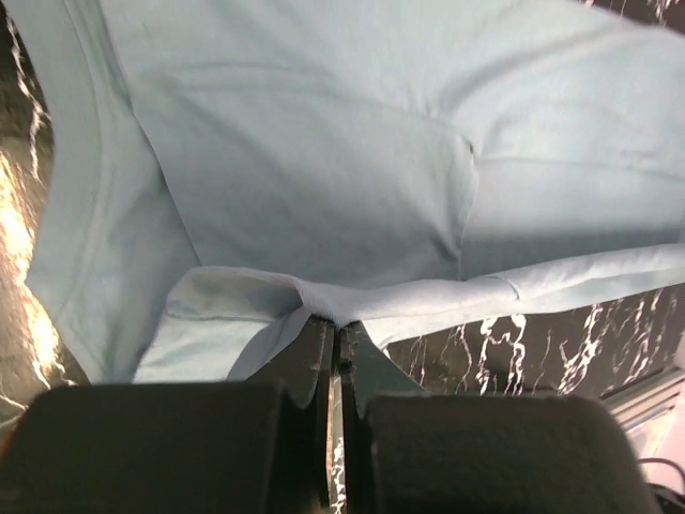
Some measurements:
**Quick one: depth of pixel (92, 428)? Reply in plain English.**
About 1.3 inches from the camera.

**Pick the nearer of pixel (543, 56) and pixel (19, 53). Reply in plain English.**
Looks like pixel (19, 53).

**Which one's further back, pixel (460, 175) or pixel (141, 25)? Reply in plain English.**
Pixel (460, 175) lies farther out.

**Pixel (82, 197) or pixel (651, 498): which one is nearer the camera? Reply in plain English.**
It's pixel (651, 498).

**Can you measure pixel (92, 428) to pixel (543, 56)? Reply in plain English.**
15.0 inches or so.

**distance from pixel (82, 197) to pixel (460, 175)? Reply in plain English.**
10.0 inches or so.

